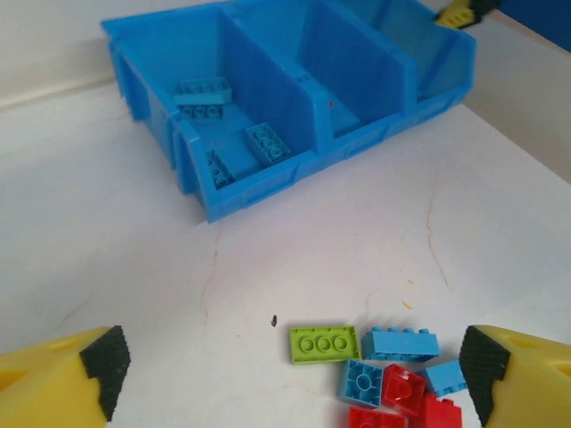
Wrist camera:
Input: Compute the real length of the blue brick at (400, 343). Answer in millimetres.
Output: 71
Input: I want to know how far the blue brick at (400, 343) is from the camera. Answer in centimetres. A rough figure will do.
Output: 32
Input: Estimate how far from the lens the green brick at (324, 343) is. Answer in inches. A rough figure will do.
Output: 13
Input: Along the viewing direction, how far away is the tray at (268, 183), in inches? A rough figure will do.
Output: 15
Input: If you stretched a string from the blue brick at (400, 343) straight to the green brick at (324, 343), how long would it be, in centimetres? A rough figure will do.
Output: 7
